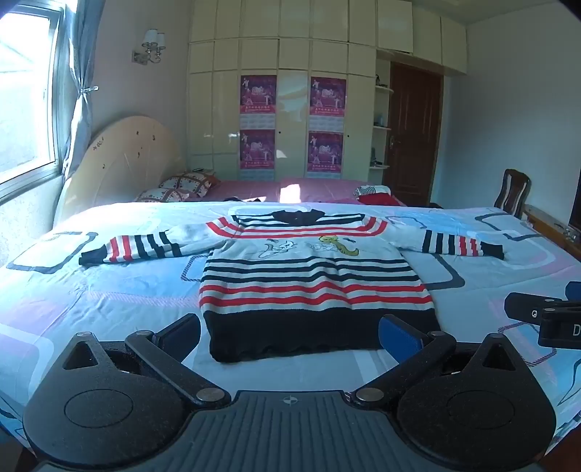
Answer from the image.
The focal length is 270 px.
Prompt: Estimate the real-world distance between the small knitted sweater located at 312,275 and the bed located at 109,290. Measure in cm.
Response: 39.5 centimeters

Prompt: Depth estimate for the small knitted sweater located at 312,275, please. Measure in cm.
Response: 51.1 centimeters

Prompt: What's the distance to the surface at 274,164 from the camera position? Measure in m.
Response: 2.921 meters

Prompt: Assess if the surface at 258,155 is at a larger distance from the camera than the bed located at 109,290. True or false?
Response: True

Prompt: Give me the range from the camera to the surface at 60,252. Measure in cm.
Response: 53.5 centimeters

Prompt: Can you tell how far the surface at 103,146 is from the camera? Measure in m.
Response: 1.202 meters

